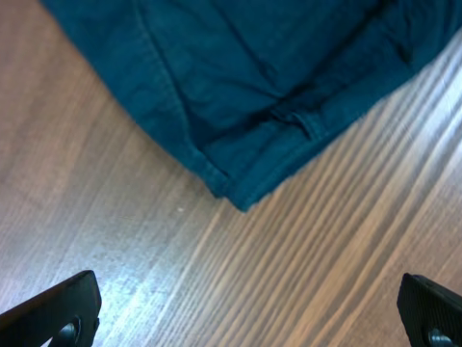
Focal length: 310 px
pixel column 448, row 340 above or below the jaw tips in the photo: below
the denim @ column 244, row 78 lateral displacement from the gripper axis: left 1 centimetre
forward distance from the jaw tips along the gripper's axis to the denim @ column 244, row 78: 16 centimetres
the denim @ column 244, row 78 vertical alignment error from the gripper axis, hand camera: up 4 centimetres
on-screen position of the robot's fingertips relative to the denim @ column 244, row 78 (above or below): below
